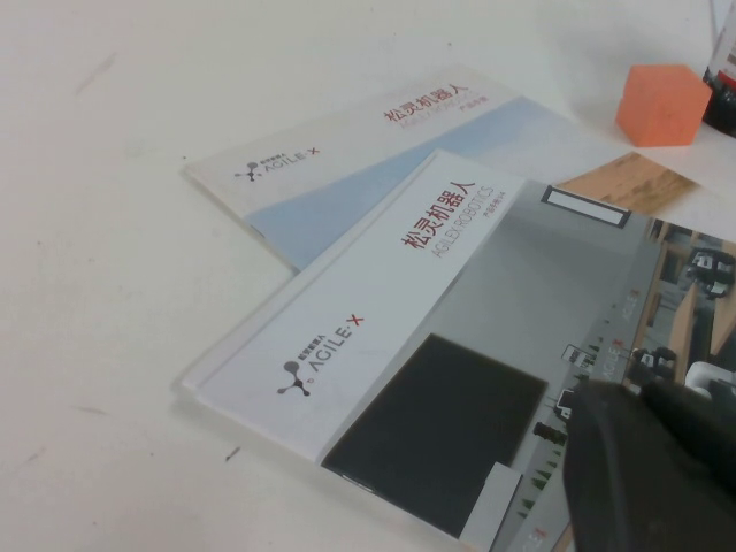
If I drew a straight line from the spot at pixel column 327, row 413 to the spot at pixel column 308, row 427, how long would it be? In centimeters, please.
~1.0cm
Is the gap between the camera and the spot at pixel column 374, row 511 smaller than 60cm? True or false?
True
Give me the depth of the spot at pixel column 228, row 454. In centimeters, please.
~25.9cm
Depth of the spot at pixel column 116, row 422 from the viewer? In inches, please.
~10.7in
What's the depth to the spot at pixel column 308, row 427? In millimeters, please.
~267mm
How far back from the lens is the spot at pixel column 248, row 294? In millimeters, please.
~327mm
